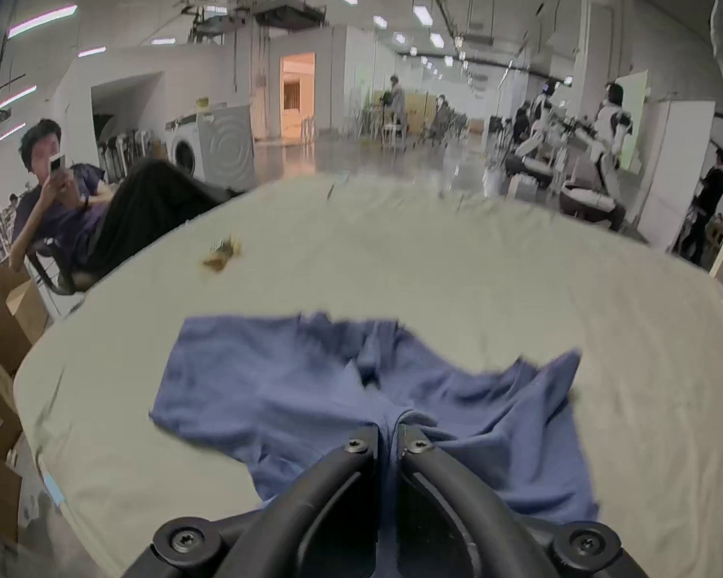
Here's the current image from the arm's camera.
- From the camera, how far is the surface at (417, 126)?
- 5.892 metres
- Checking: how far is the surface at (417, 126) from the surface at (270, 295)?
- 6.888 metres
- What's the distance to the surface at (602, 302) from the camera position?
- 0.394 metres
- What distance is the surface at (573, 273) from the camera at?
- 0.475 metres
